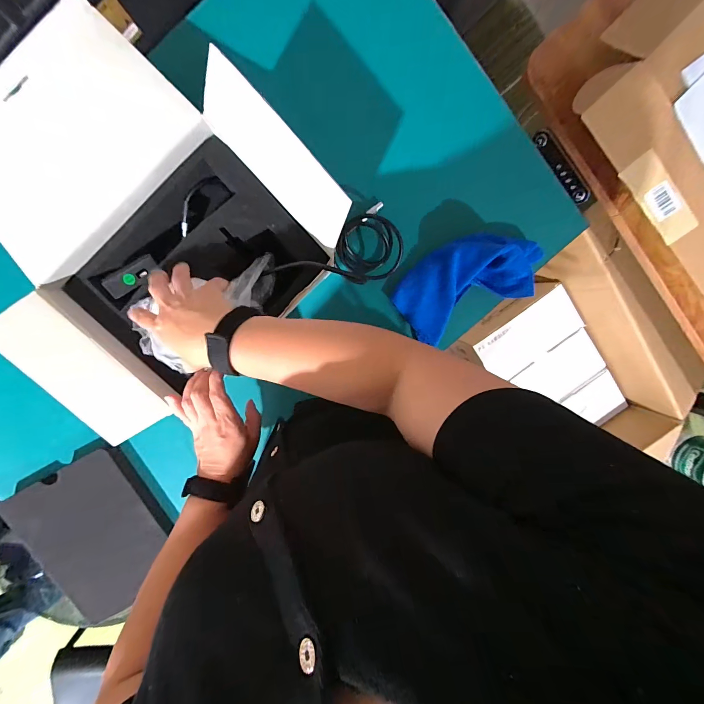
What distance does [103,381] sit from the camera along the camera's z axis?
0.353 metres

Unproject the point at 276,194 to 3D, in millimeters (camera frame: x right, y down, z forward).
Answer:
(-92, -191, 380)

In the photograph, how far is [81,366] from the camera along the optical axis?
344 millimetres

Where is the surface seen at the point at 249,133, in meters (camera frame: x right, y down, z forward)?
(-0.107, -0.230, 0.329)

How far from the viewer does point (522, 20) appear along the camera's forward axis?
1016mm

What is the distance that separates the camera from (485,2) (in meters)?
1.009

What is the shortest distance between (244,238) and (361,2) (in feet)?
1.200

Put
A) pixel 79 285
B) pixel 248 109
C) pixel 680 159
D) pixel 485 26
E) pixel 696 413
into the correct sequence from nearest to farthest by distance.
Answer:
pixel 248 109 → pixel 79 285 → pixel 680 159 → pixel 485 26 → pixel 696 413

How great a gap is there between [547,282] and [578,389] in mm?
300

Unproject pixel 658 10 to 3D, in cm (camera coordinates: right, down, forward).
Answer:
(40.6, -45.2, 41.4)

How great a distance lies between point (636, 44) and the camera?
416mm

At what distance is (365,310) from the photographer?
509 millimetres

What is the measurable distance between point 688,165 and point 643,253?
157 mm

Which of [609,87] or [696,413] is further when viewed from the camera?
[696,413]

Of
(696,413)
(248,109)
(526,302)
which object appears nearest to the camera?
(248,109)

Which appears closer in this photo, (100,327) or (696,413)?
(100,327)

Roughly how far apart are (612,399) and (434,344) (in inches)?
26.44

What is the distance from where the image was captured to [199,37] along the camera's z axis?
0.420 metres

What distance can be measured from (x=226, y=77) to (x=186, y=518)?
17.76 inches

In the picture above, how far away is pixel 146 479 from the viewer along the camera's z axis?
495 mm

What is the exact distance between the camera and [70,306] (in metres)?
0.361

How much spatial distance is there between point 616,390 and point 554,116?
0.683m

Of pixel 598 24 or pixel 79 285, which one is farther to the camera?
pixel 598 24
